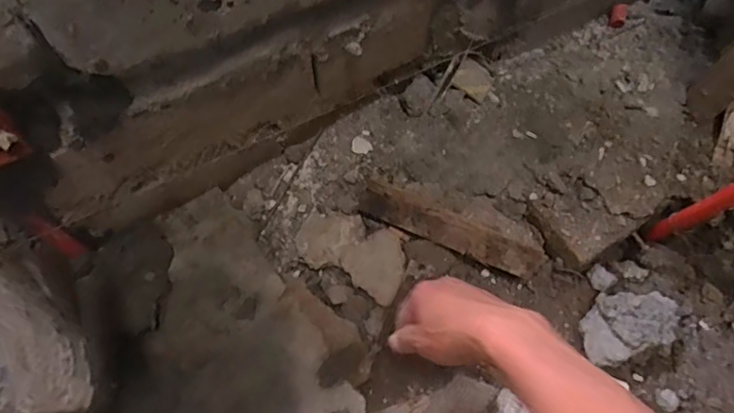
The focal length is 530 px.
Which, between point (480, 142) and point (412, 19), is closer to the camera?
point (412, 19)

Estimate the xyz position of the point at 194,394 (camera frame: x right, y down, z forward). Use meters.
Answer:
(-0.195, 0.212, 0.605)

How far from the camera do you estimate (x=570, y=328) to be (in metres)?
0.691

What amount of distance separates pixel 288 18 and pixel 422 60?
9.35 inches

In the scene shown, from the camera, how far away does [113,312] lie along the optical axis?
0.608m

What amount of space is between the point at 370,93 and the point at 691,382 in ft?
1.755

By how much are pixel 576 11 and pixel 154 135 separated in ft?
1.951

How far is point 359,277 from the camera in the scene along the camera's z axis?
2.222 feet

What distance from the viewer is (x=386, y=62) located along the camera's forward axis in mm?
689

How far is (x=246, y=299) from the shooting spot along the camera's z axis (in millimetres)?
653

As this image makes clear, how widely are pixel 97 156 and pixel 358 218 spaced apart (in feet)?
1.048

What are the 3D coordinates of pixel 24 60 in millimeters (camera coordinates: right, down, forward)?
(-279, -118, 433)

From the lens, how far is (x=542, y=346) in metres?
0.370

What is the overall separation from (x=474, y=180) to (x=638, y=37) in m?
0.338

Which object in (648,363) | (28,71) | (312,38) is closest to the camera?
(28,71)

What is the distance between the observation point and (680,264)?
691mm

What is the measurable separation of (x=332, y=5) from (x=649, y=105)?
43.9cm

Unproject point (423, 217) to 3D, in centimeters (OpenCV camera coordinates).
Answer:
(7.3, 1.5, 68.9)

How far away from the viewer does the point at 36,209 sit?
23.16 inches

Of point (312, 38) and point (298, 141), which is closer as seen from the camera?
point (312, 38)

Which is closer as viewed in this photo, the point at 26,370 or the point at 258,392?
the point at 26,370

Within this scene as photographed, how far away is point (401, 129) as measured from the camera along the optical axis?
0.735 m

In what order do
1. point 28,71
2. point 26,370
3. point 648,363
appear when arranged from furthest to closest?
point 648,363 → point 28,71 → point 26,370
